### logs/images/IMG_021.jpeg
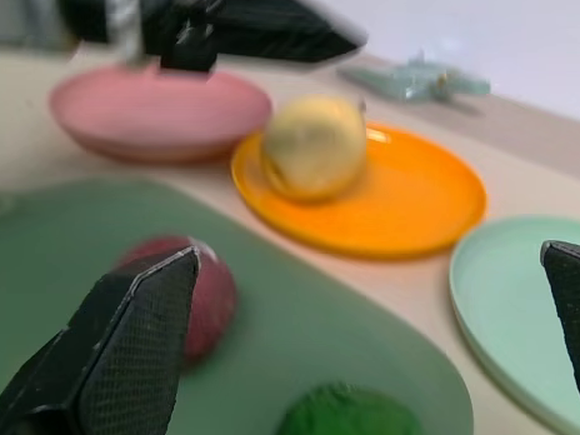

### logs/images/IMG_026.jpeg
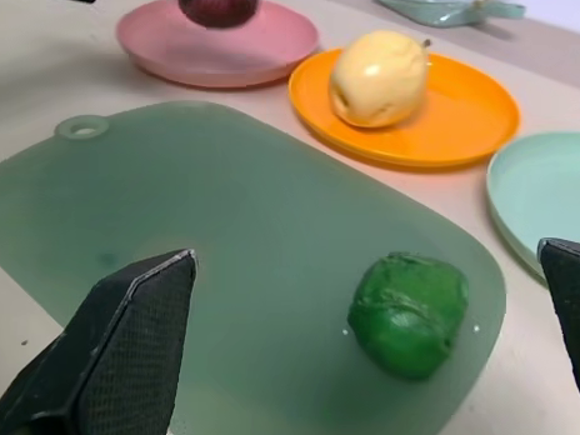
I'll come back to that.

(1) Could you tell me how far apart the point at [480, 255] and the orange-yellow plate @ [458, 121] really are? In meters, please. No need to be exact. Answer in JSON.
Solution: {"answer_m": 0.16}
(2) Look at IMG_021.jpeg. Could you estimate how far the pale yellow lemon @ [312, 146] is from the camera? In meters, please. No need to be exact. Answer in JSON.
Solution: {"answer_m": 0.33}
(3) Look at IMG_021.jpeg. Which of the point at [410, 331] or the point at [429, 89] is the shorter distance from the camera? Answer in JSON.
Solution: {"answer": "point at [410, 331]"}
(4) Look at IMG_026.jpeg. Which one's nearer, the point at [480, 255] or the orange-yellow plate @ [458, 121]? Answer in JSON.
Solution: {"answer": "point at [480, 255]"}
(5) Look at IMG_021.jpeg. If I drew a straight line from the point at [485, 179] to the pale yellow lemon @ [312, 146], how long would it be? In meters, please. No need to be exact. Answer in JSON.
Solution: {"answer_m": 0.19}
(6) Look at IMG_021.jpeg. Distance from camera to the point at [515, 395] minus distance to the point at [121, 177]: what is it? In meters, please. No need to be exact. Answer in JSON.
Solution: {"answer_m": -0.15}
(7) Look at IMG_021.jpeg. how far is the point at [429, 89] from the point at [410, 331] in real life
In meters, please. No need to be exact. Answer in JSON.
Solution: {"answer_m": 0.43}
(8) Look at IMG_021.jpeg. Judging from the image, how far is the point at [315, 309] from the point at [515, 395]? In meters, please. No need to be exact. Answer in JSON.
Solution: {"answer_m": 0.11}
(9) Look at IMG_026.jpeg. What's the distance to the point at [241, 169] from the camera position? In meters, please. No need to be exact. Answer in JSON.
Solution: {"answer_m": 0.35}
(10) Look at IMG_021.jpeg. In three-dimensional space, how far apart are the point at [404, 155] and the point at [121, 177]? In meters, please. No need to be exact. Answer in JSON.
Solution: {"answer_m": 0.23}
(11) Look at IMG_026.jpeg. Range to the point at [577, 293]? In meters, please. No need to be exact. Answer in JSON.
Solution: {"answer_m": 0.08}
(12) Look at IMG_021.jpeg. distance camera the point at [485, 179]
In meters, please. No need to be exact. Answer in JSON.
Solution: {"answer_m": 0.43}
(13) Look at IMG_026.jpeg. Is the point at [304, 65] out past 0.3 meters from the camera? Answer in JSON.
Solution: {"answer": true}
